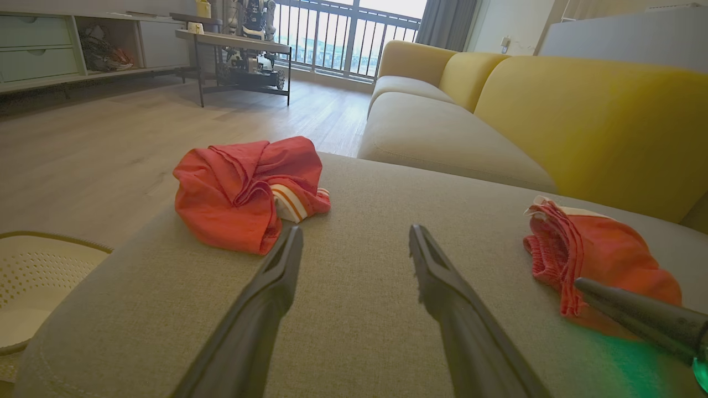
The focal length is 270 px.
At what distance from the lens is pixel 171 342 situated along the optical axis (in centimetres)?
19.9

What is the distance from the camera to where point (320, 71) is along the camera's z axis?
360.0 cm

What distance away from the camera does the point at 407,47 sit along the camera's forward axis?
2.51 m

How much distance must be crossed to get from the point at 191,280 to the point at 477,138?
0.94 metres

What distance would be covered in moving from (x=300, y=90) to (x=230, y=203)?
9.357 feet

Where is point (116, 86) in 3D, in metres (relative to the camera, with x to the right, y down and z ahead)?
(-1.875, -0.821, 2.093)

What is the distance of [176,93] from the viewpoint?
7.044ft

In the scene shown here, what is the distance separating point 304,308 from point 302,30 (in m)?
3.87

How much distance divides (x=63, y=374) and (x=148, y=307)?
2.62 inches

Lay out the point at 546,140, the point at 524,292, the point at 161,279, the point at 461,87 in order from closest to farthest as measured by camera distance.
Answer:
the point at 161,279 → the point at 524,292 → the point at 546,140 → the point at 461,87

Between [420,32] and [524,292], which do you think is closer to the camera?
[524,292]

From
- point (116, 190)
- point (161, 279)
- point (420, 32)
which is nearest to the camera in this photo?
point (161, 279)

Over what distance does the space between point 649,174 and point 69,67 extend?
102.83 inches

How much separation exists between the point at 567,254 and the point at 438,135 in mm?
642

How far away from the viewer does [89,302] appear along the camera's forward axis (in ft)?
0.72

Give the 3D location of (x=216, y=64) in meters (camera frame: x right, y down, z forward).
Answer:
(-1.246, -1.148, 2.474)

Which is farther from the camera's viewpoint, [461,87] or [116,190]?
[461,87]

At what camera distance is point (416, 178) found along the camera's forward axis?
486 millimetres

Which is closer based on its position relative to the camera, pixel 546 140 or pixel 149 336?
pixel 149 336

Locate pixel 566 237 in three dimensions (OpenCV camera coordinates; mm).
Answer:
(229, 52, 285)

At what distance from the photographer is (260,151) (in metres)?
0.35

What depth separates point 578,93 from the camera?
0.78m

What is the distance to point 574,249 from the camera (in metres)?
0.27
